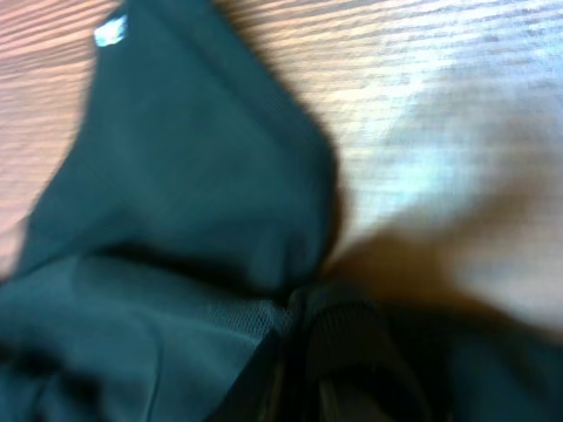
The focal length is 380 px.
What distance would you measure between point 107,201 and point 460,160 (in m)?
0.16

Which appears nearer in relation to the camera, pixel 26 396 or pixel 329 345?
pixel 329 345

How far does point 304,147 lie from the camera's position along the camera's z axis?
138 mm

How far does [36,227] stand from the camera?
0.23m

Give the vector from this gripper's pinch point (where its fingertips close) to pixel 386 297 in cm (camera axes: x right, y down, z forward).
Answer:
(3.4, -0.3, 4.3)

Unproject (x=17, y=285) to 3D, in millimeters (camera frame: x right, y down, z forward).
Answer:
(-159, 45, 235)

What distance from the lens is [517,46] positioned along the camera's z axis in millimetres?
107

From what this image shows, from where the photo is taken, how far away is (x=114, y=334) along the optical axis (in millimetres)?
204

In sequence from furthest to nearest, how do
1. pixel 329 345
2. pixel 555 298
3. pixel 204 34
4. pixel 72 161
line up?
pixel 72 161 > pixel 204 34 > pixel 555 298 > pixel 329 345

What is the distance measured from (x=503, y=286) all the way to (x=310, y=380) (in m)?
0.08

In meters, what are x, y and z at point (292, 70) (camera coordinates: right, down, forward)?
(0.004, -0.052, 0.142)

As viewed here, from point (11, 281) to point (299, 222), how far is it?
0.20 metres

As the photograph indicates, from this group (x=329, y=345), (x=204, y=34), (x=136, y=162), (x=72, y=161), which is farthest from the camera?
(x=72, y=161)

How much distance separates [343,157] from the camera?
13.8 cm

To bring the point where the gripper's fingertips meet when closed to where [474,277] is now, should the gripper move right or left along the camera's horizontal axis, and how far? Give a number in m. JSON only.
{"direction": "right", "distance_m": 0.059}

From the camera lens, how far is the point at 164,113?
0.16 metres

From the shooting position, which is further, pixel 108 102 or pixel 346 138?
pixel 108 102

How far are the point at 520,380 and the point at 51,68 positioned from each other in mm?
255

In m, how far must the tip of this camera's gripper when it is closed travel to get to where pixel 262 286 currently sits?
0.06

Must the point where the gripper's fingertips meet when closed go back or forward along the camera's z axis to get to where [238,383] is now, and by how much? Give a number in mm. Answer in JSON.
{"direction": "back", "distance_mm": 30}

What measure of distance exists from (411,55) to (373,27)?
16 mm

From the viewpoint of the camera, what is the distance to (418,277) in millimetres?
131

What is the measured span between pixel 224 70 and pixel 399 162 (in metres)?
0.07

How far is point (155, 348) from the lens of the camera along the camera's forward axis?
19.0cm

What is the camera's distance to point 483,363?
4.64 inches

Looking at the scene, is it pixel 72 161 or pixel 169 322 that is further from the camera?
pixel 72 161

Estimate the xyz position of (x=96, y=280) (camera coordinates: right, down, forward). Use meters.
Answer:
(-0.094, 0.036, 0.198)
